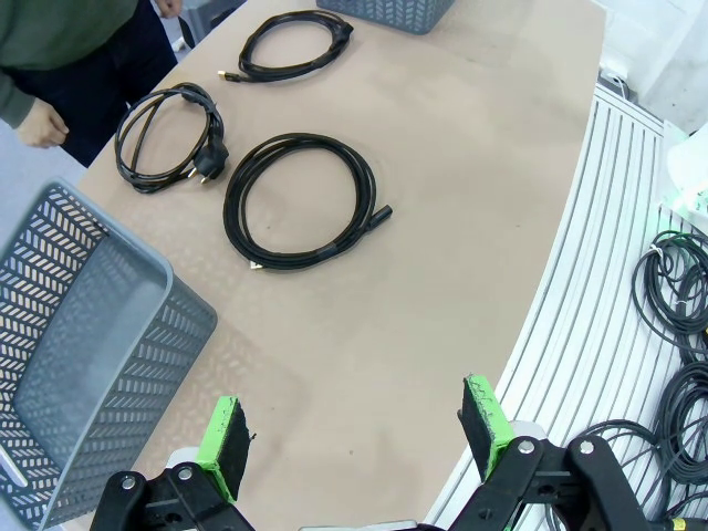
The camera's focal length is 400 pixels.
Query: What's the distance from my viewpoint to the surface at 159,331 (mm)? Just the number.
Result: 297
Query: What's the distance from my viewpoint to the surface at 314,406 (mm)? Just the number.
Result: 377
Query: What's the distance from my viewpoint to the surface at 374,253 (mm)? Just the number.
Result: 421
